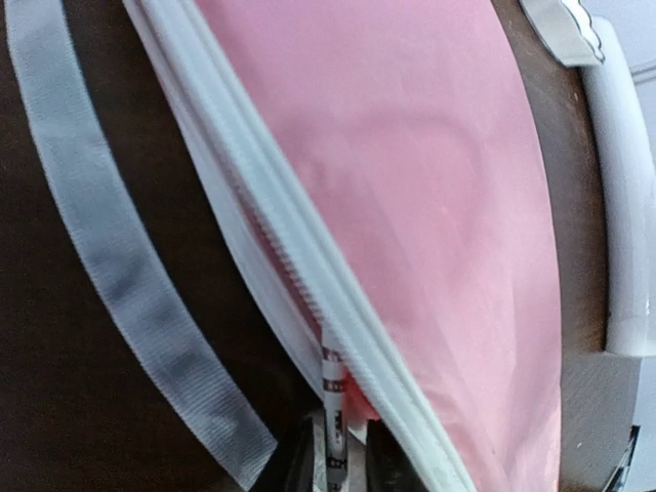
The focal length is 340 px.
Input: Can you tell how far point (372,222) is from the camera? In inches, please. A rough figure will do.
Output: About 5 in
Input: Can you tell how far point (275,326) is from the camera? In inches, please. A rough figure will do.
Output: About 4 in
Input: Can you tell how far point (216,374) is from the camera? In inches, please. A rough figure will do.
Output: About 4 in
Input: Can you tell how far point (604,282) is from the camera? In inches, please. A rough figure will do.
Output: About 11 in
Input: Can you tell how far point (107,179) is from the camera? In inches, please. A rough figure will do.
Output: About 3 in
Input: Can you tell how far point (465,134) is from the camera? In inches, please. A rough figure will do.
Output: About 6 in
